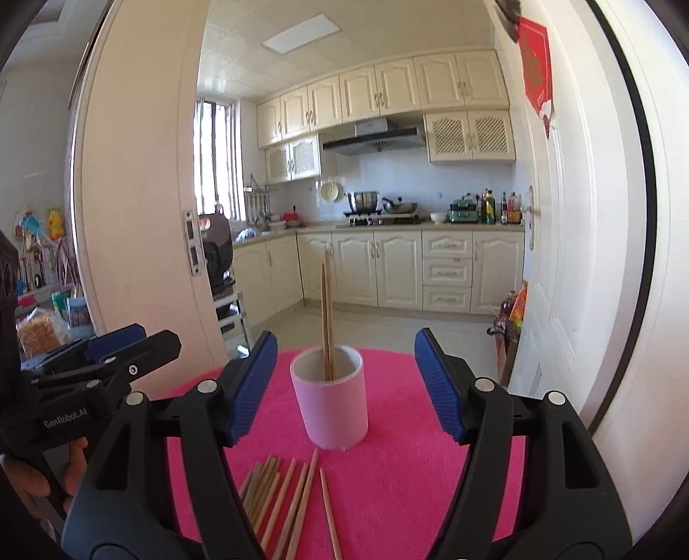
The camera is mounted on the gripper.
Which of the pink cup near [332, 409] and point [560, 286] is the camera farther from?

Point [560, 286].

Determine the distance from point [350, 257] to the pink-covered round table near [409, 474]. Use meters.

Around 2.23 metres.

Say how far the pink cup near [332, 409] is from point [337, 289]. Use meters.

Around 2.32 metres.

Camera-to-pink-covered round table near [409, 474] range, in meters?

Around 0.22 metres.

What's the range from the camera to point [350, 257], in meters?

Around 2.42 metres.

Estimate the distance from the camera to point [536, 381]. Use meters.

Around 0.61 metres.

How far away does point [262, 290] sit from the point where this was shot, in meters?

Around 2.23 metres.

